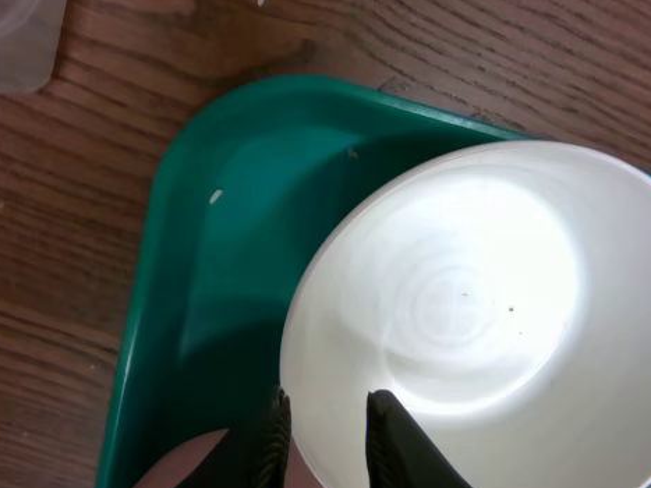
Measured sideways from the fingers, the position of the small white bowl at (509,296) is 65 millimeters to the right.
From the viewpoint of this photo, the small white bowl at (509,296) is 161 millimeters away.
